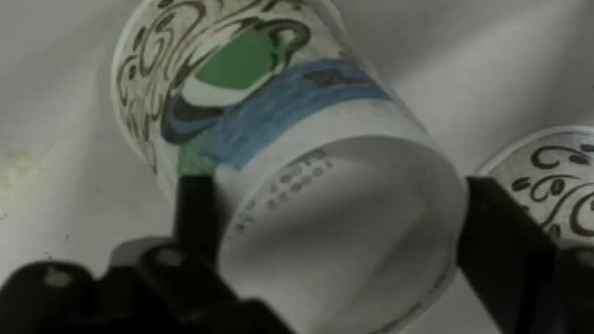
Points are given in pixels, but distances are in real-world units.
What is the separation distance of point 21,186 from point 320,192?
0.472 ft

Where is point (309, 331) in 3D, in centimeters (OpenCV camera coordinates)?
(0.3, 4.0, 17.3)

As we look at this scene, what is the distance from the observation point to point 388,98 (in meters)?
0.170

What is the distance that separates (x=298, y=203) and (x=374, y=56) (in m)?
0.131

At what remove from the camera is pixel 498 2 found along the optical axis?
0.926 feet

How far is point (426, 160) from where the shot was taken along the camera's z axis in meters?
0.160

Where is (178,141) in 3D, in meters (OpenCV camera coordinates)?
(-0.030, -0.006, 0.178)

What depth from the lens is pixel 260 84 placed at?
168mm

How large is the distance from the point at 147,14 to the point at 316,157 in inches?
4.02

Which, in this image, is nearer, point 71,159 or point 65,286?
point 65,286

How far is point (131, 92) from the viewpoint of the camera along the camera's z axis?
0.221 m

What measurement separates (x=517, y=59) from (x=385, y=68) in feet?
0.185

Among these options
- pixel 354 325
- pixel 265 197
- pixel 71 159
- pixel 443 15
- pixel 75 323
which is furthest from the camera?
pixel 443 15

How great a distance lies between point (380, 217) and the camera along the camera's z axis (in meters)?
0.167

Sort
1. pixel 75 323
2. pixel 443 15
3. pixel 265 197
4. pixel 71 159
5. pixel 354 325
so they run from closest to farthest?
pixel 75 323 → pixel 265 197 → pixel 354 325 → pixel 71 159 → pixel 443 15

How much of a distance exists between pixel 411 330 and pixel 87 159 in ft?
0.593

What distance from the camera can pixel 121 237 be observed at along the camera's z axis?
278 millimetres

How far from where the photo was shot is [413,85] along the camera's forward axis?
0.943ft

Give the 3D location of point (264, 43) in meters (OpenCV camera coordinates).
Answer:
(-0.009, -0.032, 0.181)

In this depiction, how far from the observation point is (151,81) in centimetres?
20.3

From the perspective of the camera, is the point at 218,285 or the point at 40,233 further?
the point at 40,233

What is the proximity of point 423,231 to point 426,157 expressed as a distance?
0.80 inches

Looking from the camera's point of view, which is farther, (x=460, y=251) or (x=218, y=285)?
(x=460, y=251)
